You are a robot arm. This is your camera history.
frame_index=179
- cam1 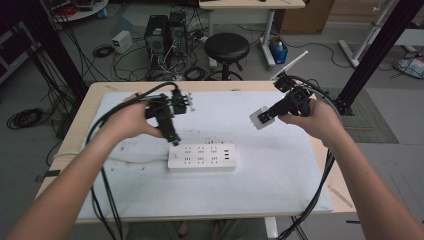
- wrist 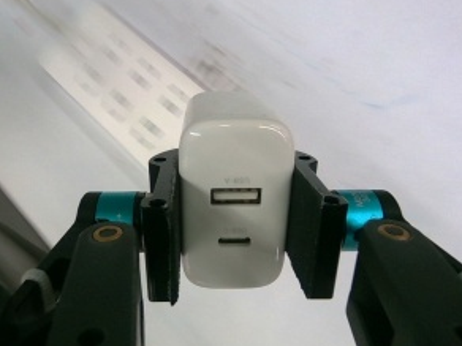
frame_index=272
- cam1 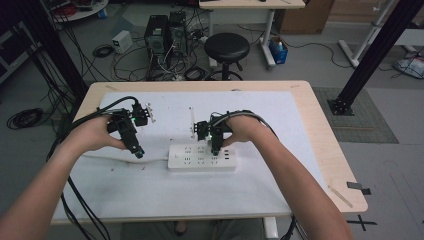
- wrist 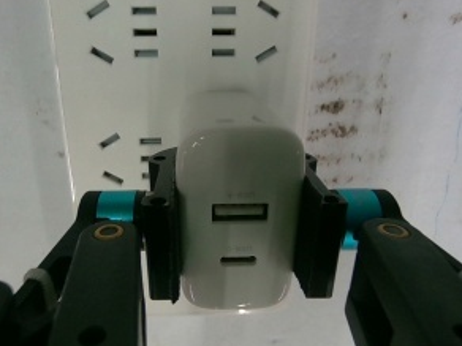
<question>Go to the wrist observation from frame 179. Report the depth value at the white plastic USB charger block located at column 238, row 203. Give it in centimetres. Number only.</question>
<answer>9.9</answer>
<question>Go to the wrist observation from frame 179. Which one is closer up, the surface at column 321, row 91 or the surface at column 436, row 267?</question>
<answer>surface at column 436, row 267</answer>
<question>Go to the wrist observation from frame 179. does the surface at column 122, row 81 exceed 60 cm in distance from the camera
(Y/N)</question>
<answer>N</answer>
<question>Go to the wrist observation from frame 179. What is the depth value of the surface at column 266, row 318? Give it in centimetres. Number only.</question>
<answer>30.0</answer>
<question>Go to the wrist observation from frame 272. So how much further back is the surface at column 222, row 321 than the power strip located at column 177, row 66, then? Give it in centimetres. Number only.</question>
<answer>7.2</answer>
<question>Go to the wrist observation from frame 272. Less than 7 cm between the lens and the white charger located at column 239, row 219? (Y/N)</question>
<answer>N</answer>
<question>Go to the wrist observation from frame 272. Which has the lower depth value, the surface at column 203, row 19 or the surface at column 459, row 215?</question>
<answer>surface at column 203, row 19</answer>
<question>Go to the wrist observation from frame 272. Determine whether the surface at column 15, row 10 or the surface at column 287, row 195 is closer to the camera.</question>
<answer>surface at column 287, row 195</answer>
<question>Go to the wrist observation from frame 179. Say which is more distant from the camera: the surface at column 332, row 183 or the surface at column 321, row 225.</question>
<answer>surface at column 332, row 183</answer>
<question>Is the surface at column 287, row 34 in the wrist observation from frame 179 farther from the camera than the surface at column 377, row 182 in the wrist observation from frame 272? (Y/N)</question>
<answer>Y</answer>
